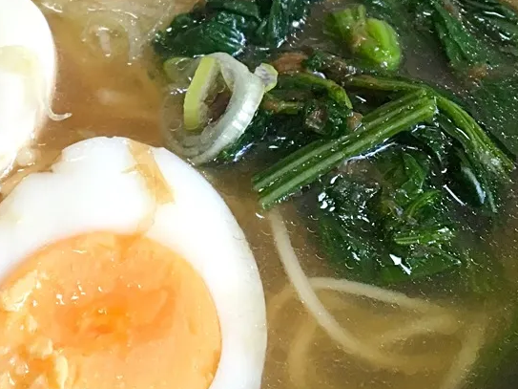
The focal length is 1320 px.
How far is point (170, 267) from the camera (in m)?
0.19
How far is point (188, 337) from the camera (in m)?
0.19
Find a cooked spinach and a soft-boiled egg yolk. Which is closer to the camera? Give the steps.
Cooked spinach: at (384, 117), depth: about 21.3 cm
Soft-boiled egg yolk: at (100, 336), depth: about 18.7 cm
Comparison: 18.7 < 21.3
Answer: soft-boiled egg yolk
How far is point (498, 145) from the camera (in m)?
0.22
